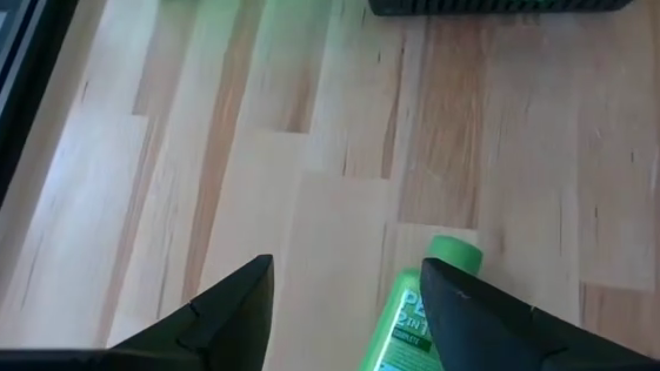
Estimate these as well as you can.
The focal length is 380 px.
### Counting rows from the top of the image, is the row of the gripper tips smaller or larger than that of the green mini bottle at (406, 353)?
smaller

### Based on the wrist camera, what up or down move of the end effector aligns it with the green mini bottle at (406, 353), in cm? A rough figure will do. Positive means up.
-5

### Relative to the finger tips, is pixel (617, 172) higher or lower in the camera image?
higher

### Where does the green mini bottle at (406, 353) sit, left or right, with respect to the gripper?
right

